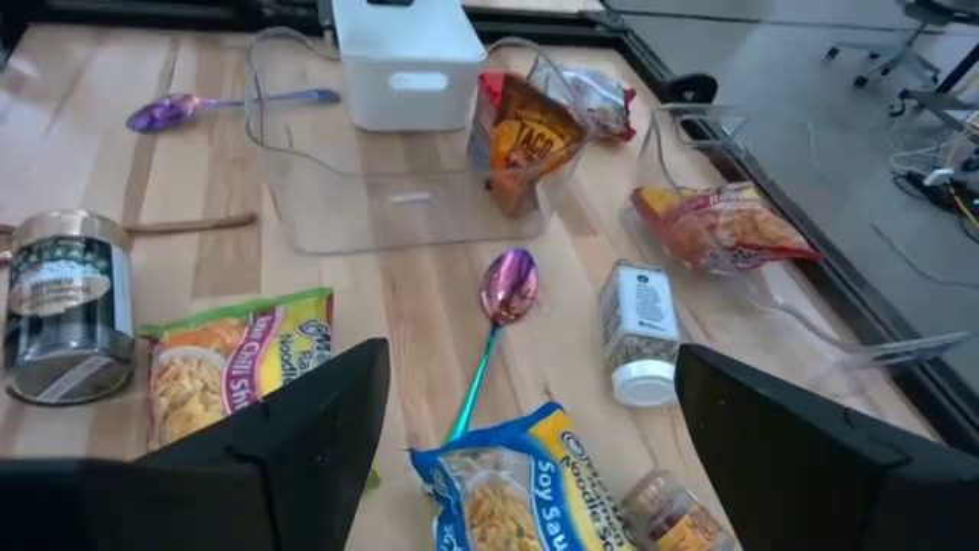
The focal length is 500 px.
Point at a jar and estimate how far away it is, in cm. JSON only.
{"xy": [640, 335], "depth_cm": 34.4}
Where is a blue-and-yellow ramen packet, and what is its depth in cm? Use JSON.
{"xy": [514, 487], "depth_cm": 25.4}
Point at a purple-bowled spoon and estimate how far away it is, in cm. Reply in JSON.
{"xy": [164, 114], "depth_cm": 46.3}
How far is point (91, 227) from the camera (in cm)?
31.4
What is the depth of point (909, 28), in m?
3.687
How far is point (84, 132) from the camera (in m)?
0.445
